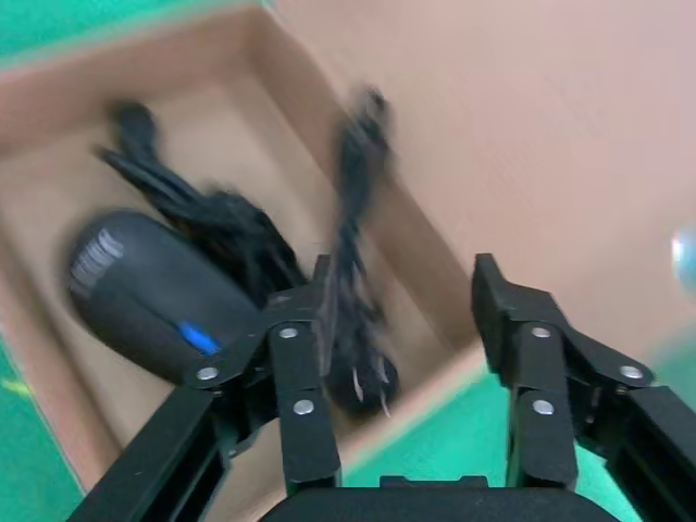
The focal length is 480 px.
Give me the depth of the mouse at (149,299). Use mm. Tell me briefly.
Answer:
In camera coordinates, the mouse at (149,299) has a depth of 223 millimeters.
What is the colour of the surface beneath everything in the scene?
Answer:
The surface beneath everything is bright green.
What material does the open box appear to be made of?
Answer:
The open box appears to be made of cardboard.
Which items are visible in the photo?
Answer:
A computer mouse, bundled black cables, an open box and a black gripper.
